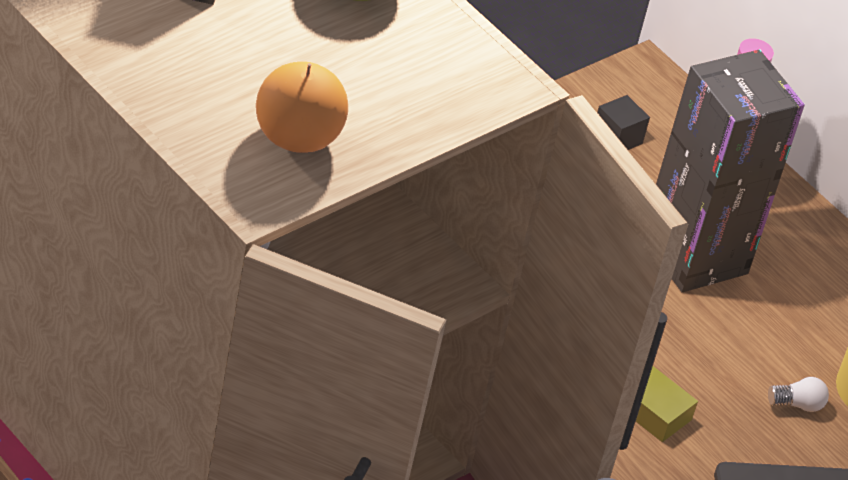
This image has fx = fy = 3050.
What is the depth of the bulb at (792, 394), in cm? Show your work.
Actual size ≈ 5.0 cm
Opposite edges: (768, 394), (828, 394)
Size in pixels = 828 − 768 = 60 px
Distance from the camera = focal length × actual size ÷ size in pixels = 3050 × 5.0 ÷ 60 = 254.2 cm
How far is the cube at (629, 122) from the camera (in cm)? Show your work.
Actual size ≈ 4.6 cm
Opposite edges: (612, 101), (643, 139)
Size in pixels = √((643 − 612)² + (139 − 101)²) = 49 px
Distance from the camera = focal length × actual size ÷ size in pixels = 3050 × 4.6 ÷ 49 = 286.3 cm
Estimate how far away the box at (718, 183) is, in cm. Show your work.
Actual size ≈ 22.2 cm
Opposite edges: (687, 290), (758, 49)
Size in pixels = √((758 − 687)² + (290 − 49)²) = 251 px
Distance from the camera = focal length × actual size ÷ size in pixels = 3050 × 22.2 ÷ 251 = 269.8 cm
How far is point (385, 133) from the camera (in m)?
2.093
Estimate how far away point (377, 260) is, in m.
2.290
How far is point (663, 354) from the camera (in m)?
2.563
